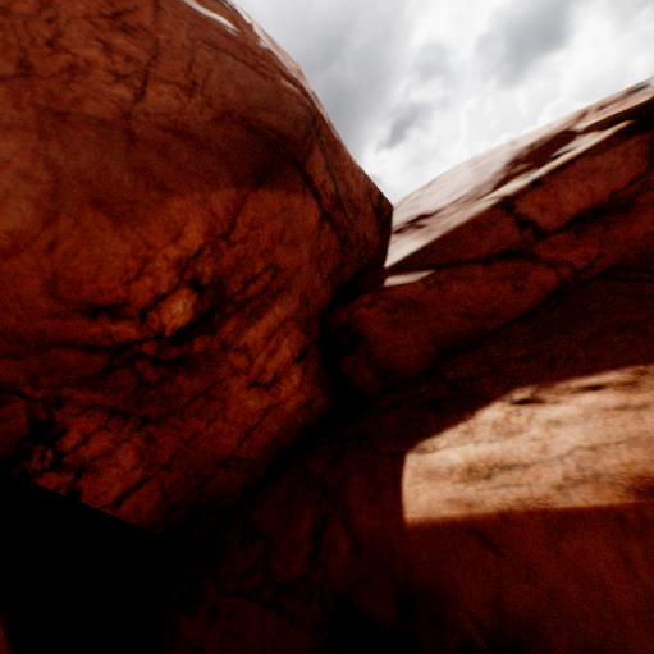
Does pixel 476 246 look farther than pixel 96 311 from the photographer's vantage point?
Yes

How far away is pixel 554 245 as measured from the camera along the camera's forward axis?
7.38 meters

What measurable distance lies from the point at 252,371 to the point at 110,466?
2.43 metres

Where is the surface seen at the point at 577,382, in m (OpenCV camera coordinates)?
(3.35, 0.73, 5.49)

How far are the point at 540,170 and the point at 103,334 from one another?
8222 mm

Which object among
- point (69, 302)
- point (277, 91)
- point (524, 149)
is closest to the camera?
point (69, 302)

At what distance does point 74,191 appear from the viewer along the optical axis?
4.82m

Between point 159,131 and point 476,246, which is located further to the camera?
point 476,246

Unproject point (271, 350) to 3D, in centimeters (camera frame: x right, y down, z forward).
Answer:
(-88, 36, 659)

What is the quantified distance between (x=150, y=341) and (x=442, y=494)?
4277 millimetres

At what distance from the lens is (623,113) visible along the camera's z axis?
7.93m

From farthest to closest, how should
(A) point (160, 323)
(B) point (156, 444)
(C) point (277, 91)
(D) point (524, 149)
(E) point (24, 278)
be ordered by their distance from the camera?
(D) point (524, 149), (C) point (277, 91), (B) point (156, 444), (A) point (160, 323), (E) point (24, 278)

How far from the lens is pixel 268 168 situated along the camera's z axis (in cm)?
665

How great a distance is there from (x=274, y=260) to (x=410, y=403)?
3.14 meters

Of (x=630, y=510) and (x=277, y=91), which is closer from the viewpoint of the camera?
(x=630, y=510)

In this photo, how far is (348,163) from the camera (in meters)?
9.91

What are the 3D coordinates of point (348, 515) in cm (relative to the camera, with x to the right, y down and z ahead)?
(28, 238, 528)

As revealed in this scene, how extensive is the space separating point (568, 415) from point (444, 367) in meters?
2.07

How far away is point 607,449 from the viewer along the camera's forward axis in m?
4.60

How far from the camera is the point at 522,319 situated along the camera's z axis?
696 cm

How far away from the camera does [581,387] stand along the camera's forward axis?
212 inches

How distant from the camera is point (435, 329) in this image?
23.9 ft

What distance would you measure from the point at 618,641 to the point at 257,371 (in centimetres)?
508
